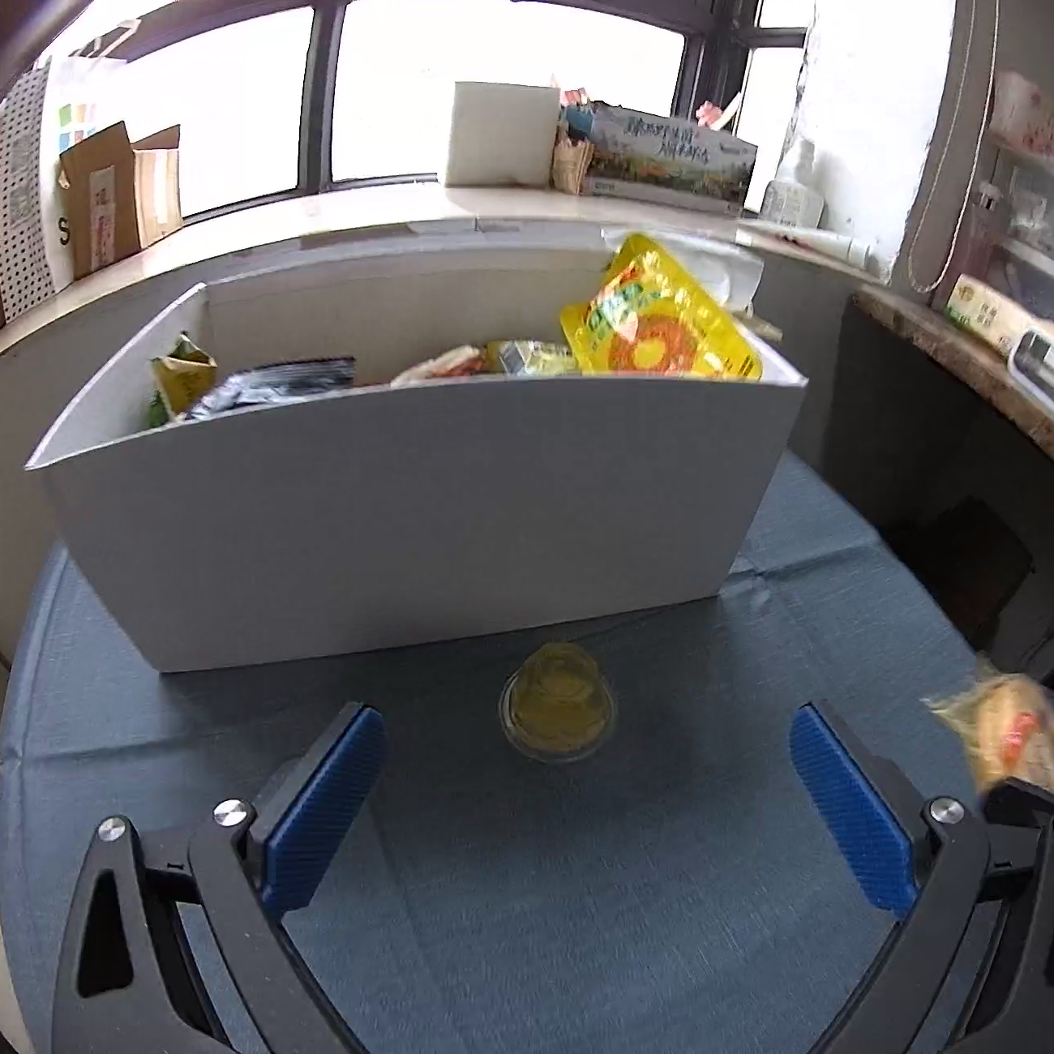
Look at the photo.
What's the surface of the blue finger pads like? The blue pads have a fine ridged texture.
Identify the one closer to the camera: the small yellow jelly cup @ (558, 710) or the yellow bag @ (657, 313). the small yellow jelly cup
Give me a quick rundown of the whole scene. An open gripper faces a table covered in a blue-grey cloth, with a small clear cup of yellowish contents on it. Behind the cup is a big open white box holding colourful wrapped packets. Further back there's a window ledge with boxes and a white bottle, and another wrapped item sits at the right edge.
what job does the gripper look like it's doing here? Probably sorting snacks into a box
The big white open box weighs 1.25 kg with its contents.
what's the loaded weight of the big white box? The big white box weighs 1.25 kg with its contents.
